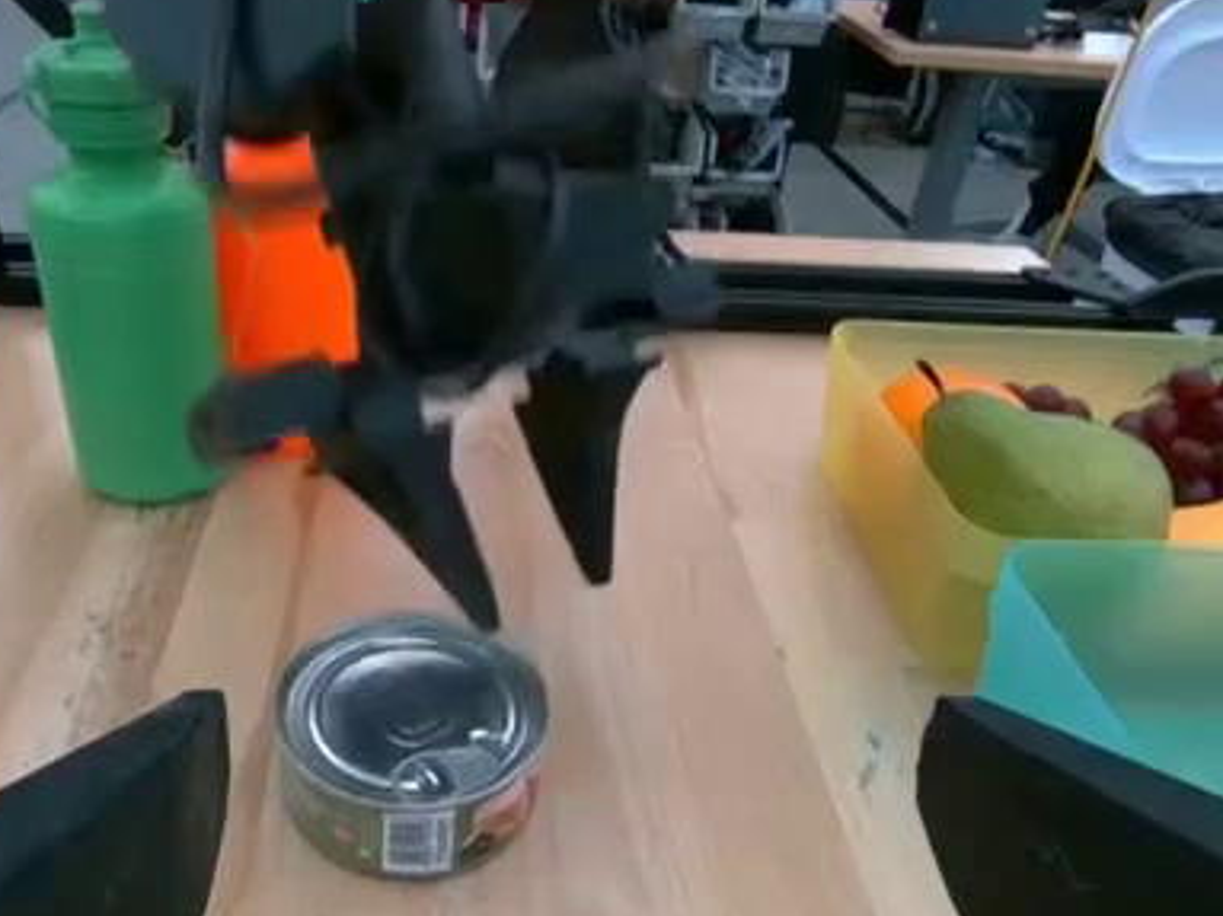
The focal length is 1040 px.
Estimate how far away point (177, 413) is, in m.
0.443
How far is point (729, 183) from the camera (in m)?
2.090
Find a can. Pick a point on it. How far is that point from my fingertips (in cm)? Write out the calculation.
Where the fingertips would meet: at (569, 731), depth ≈ 10.9 cm
Can: at (410, 697), depth ≈ 31.8 cm
Ahead = object depth − fingertip depth = 31.8 − 10.9 = 20.9 cm
Right of the fingertips ≈ -2.8 cm
Down from the fingertips ≈ 2.5 cm
Straight-line distance = √(ahead² + right² + down²) = √(20.9² + (-2.8)² + 2.5²) = 21.2 cm
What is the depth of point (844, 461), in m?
0.475
